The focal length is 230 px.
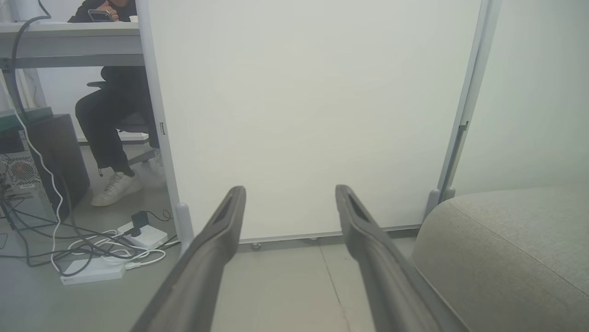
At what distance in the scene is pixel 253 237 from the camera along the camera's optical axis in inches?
32.51

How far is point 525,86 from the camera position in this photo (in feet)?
2.595

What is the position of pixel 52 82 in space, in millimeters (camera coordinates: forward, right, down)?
(2196, -2475, -810)

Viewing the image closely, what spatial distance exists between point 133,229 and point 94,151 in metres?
0.546

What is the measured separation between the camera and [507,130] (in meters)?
0.847

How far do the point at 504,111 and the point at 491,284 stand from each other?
0.711 meters

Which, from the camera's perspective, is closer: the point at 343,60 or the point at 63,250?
the point at 343,60

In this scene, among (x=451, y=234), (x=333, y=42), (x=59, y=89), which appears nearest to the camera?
(x=451, y=234)

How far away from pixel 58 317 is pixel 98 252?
0.253 m

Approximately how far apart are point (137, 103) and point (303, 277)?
3.791ft

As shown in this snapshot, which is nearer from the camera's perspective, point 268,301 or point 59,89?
point 268,301

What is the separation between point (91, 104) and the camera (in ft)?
3.486

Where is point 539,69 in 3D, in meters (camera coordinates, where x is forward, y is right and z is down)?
(0.773, 0.905, -0.334)

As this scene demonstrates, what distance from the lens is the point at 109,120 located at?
3.702ft

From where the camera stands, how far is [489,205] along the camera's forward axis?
51.4 cm

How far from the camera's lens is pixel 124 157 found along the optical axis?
1.249 metres

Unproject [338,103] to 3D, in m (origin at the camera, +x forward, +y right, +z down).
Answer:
(0.702, 0.141, -0.175)

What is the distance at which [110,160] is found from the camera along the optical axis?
1180 mm

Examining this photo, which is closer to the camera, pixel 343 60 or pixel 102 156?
pixel 343 60

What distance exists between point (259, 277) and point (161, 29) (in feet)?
2.555

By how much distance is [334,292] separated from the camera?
0.702 meters

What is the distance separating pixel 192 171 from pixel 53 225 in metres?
0.895

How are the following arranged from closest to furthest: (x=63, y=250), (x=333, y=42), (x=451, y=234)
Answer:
1. (x=451, y=234)
2. (x=333, y=42)
3. (x=63, y=250)
